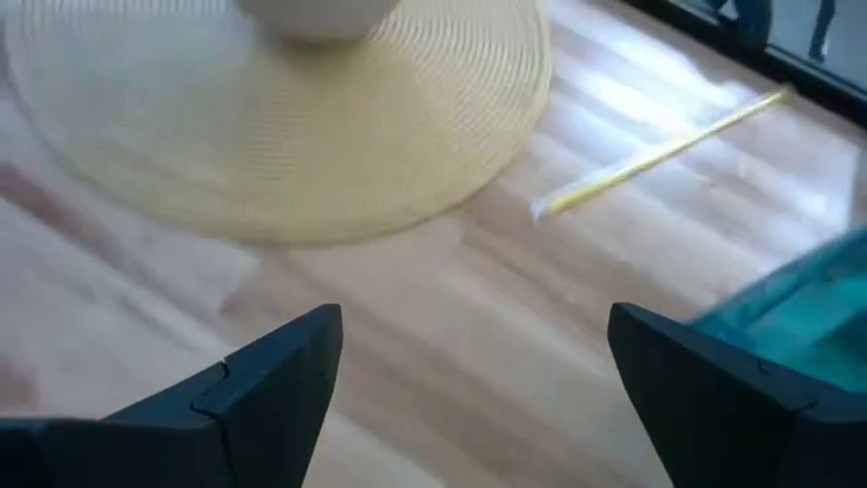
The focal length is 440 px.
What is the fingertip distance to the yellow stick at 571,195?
20.8 centimetres
